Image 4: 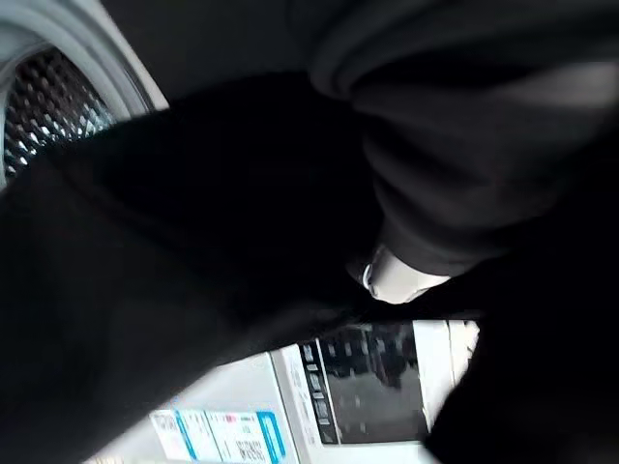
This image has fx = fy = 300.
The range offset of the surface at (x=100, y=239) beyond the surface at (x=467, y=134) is 7 centimetres.
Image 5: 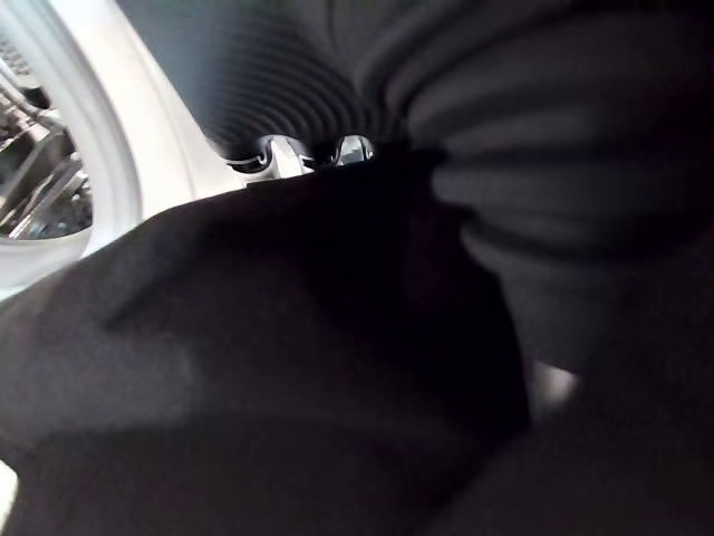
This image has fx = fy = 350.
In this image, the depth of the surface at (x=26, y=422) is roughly 10 centimetres.
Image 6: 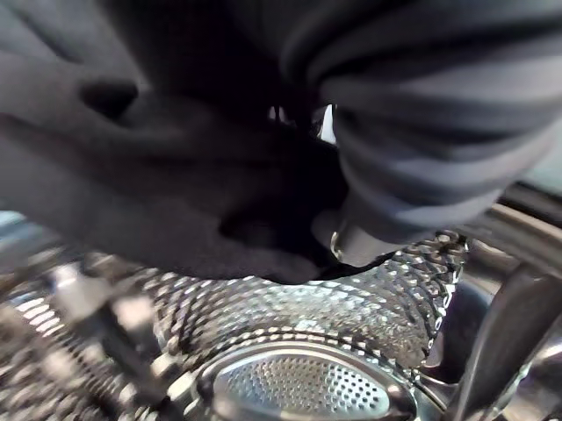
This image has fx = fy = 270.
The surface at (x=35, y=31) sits 11 centimetres from the camera.
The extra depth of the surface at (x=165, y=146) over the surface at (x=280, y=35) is 3 centimetres.
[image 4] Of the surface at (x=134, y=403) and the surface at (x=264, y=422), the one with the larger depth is the surface at (x=264, y=422).
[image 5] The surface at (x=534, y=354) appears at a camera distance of 7 centimetres.
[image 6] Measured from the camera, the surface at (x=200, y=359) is 50 centimetres away.
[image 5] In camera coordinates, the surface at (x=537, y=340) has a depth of 7 centimetres.
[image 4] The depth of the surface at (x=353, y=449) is 29 centimetres.
